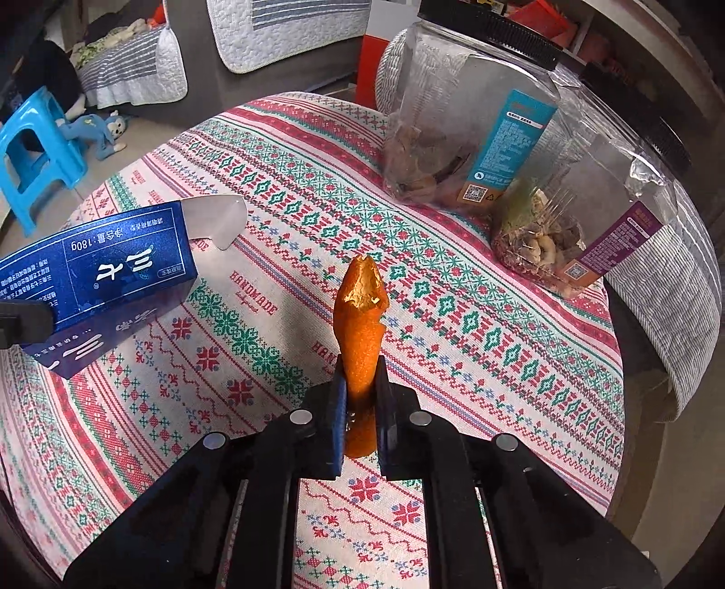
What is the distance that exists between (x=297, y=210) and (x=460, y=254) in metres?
0.119

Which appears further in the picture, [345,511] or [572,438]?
[572,438]

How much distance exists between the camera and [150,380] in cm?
12.9

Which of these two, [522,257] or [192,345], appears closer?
[192,345]

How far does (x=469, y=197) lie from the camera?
0.187m

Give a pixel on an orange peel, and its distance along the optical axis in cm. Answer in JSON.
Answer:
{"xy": [360, 326], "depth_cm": 9.7}

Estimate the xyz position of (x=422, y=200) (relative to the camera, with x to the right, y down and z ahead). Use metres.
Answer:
(0.044, -0.071, 0.198)

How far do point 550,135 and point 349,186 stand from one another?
0.492ft

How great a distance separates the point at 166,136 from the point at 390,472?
99.9 centimetres

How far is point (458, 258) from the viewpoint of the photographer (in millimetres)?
183

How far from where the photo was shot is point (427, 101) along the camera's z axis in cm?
13.3

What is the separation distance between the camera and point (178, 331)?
0.476 feet

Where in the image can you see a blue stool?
(36, 154)

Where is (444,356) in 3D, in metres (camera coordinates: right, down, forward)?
(0.048, 0.036, 0.157)

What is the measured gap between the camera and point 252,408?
0.134m

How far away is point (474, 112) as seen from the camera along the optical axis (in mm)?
126

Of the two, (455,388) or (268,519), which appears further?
(455,388)

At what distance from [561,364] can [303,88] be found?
3.000ft

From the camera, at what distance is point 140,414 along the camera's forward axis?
118mm
